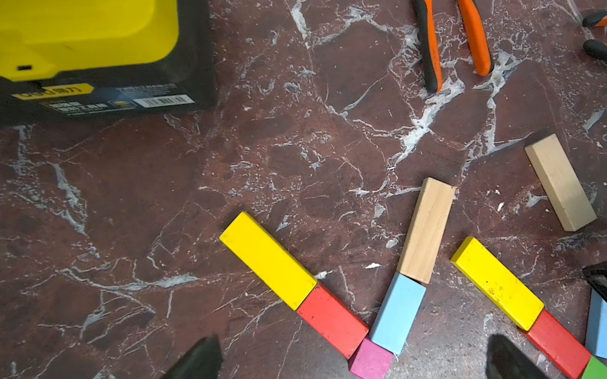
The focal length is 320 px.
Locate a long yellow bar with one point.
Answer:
[266,260]

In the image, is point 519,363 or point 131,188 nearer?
point 519,363

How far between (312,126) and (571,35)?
313 mm

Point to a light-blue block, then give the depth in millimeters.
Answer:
(398,314), 286 millimeters

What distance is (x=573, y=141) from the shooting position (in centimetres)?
30.4

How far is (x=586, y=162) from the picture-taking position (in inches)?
11.89

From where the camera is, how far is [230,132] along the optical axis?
323mm

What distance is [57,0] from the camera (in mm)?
157

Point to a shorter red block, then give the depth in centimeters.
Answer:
(334, 321), 28.8 centimeters

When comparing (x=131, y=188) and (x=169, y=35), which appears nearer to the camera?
(x=169, y=35)

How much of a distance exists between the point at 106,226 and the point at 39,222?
56mm

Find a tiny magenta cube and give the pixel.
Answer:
[370,363]

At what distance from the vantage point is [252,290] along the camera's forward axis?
30.9 centimetres

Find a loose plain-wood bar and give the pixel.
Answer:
(560,182)

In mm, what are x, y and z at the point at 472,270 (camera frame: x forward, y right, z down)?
(285, 159, 71)

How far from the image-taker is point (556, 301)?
29.3cm

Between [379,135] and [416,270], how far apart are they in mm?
127

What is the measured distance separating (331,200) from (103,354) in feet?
0.754

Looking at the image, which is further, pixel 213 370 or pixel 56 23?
pixel 56 23

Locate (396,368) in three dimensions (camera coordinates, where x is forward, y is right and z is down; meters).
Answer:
(0.296, 0.087, 0.155)

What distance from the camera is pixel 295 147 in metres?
0.319

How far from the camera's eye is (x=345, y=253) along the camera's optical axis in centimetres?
30.7
